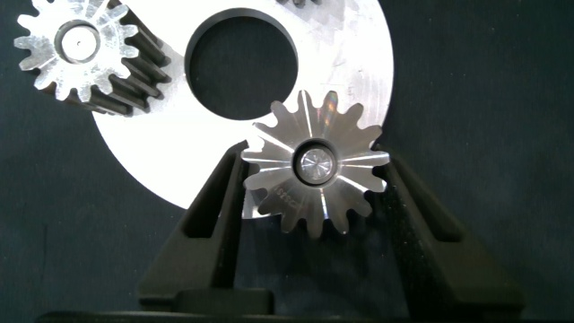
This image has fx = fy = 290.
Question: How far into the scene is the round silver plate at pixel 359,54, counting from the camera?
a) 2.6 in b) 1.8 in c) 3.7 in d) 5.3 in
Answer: d

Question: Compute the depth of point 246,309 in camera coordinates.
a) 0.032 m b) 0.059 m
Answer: b

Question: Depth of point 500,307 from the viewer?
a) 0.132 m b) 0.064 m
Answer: b

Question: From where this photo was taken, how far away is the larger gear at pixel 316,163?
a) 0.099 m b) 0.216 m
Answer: a

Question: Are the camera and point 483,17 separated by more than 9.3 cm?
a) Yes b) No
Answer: a

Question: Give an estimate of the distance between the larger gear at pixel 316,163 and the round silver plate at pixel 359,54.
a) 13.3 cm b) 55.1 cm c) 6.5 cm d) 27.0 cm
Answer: c

